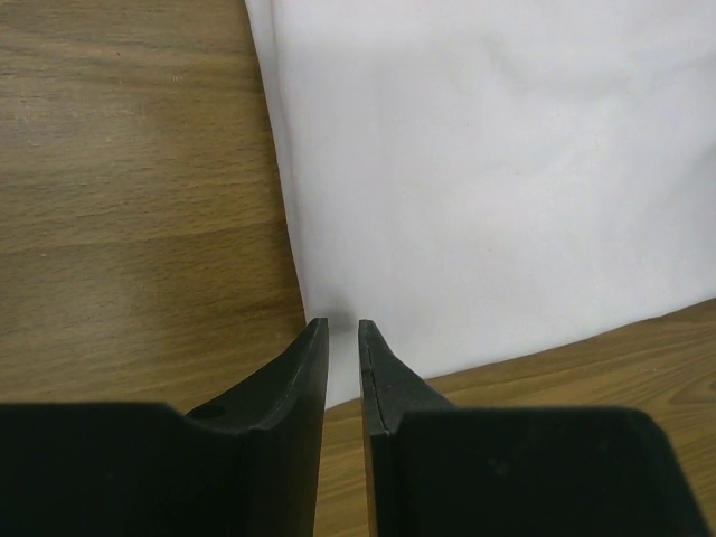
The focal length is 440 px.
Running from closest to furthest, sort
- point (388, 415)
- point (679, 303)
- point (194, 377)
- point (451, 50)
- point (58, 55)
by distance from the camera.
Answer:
1. point (388, 415)
2. point (58, 55)
3. point (451, 50)
4. point (194, 377)
5. point (679, 303)

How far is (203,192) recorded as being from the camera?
0.148m

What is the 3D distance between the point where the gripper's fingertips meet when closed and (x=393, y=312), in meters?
0.025

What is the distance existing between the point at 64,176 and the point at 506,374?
203 millimetres

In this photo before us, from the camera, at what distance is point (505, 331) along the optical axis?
181mm

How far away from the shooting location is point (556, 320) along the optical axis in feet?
0.612

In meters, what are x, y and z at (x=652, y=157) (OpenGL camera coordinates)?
(0.124, 0.049, -0.184)

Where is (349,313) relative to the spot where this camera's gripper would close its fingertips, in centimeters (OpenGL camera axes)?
(0.2, 0.4, -1.3)

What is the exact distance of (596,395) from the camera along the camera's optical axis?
9.81 inches

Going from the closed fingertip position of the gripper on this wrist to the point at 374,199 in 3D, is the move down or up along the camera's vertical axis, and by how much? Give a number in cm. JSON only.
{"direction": "up", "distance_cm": 4.4}

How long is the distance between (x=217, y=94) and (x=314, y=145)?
1.39 inches

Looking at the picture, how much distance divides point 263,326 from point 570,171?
13.6 centimetres

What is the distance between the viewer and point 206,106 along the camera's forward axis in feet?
0.461

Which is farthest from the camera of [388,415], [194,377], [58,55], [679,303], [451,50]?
[679,303]

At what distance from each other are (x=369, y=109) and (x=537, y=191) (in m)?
0.075

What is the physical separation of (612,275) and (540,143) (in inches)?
2.76

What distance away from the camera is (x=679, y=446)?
11.60 inches

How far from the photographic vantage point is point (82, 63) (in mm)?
127

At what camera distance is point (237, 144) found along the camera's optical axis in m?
0.147

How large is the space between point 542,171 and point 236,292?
126 millimetres

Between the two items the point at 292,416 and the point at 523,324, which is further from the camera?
the point at 523,324

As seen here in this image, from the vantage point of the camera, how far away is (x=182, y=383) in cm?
16.7

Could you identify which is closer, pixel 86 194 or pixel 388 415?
pixel 388 415

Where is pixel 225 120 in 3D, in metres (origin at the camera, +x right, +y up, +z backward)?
(-0.045, 0.051, -0.144)

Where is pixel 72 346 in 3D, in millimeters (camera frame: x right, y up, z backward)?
(-100, -25, -150)

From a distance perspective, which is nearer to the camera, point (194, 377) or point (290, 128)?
point (290, 128)

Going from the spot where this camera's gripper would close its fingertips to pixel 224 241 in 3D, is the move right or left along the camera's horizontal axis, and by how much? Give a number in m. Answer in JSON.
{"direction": "left", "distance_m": 0.042}
